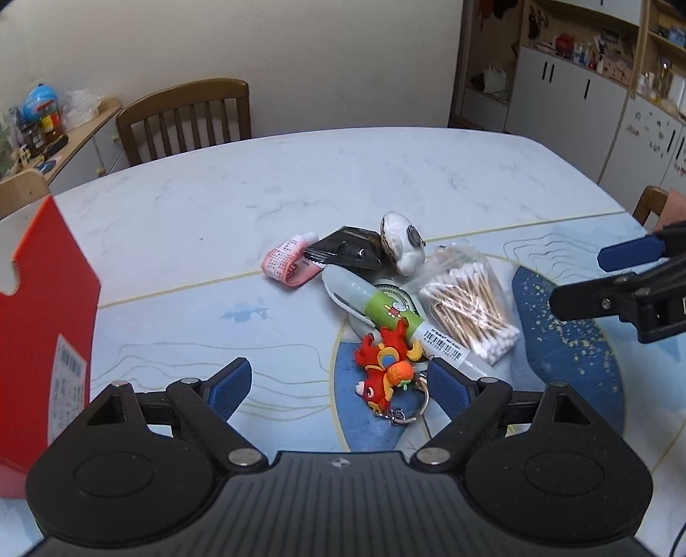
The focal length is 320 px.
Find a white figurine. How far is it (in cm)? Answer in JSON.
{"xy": [401, 249], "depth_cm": 23.4}
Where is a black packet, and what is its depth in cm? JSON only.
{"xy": [345, 253], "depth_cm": 22.7}
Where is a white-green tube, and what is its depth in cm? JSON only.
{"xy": [386, 317], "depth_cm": 19.3}
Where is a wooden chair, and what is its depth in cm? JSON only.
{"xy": [184, 96], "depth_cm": 80.0}
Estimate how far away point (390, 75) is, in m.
1.016
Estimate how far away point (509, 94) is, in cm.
202.8
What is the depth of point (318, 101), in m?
1.028
